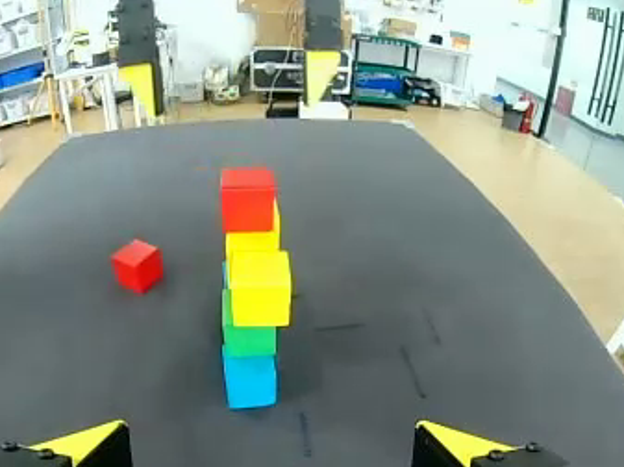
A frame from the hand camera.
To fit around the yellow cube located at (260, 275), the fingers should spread 3.1 cm.
